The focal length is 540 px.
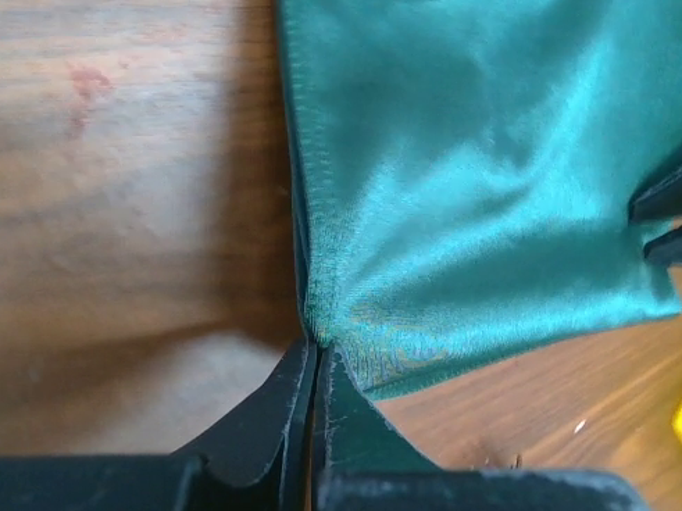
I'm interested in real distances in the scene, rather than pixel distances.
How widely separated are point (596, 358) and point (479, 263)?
0.405 ft

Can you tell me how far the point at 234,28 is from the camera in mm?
158

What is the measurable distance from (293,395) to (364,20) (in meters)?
0.127

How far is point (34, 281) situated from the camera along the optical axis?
14.1cm

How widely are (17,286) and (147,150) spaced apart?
0.049 meters

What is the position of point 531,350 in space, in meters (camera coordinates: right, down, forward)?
(0.088, 0.044, 0.249)

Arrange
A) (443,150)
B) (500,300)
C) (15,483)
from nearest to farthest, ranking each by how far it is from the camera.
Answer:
1. (15,483)
2. (443,150)
3. (500,300)

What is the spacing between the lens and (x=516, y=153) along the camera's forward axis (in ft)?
0.720

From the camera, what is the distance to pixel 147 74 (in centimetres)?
14.8

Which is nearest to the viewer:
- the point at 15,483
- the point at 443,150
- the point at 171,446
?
the point at 15,483

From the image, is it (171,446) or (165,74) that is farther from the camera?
(165,74)

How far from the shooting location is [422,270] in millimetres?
202

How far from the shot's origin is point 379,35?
18.1cm

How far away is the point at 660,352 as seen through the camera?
329mm

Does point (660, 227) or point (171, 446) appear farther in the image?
point (660, 227)

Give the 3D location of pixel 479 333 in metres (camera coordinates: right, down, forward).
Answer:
(0.057, 0.032, 0.221)

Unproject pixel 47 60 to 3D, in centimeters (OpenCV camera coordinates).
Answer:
(-7.3, -4.8, 13.5)

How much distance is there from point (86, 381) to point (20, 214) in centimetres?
4.9

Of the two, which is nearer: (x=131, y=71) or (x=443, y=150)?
(x=131, y=71)

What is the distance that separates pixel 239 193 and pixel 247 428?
0.301 feet

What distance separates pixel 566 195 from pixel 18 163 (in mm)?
213

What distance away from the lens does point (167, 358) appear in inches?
6.44

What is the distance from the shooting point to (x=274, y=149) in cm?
17.1
